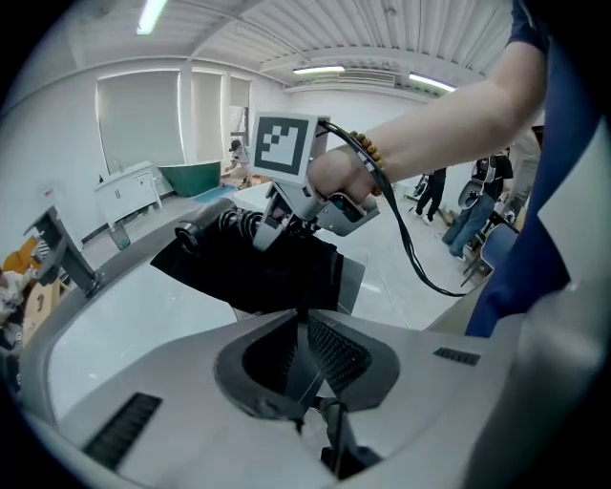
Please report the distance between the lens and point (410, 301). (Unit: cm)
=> Around 106.7 cm.
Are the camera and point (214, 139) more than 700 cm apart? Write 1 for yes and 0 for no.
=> 0
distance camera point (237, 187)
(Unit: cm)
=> Around 276.2 cm.
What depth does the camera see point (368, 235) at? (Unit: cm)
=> Around 184.5 cm.
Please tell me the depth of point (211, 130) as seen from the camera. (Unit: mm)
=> Around 2570 mm.
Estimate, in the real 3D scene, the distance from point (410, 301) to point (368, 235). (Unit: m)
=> Around 0.998 m.
